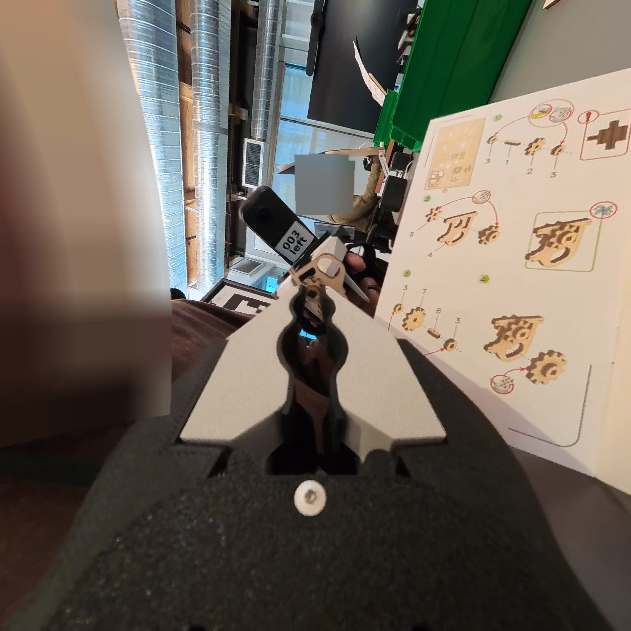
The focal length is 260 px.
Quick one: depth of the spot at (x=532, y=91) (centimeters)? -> Maybe 21 cm.
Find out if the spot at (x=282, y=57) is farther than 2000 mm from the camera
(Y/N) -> Y.
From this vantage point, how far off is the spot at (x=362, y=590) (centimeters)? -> Close to 4 cm.
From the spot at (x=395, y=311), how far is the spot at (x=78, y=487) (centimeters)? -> approx 25 cm
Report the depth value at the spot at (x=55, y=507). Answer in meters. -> About 0.18 m from the camera.
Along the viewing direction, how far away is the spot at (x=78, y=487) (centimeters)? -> The camera is 19 cm from the spot at (x=78, y=487).
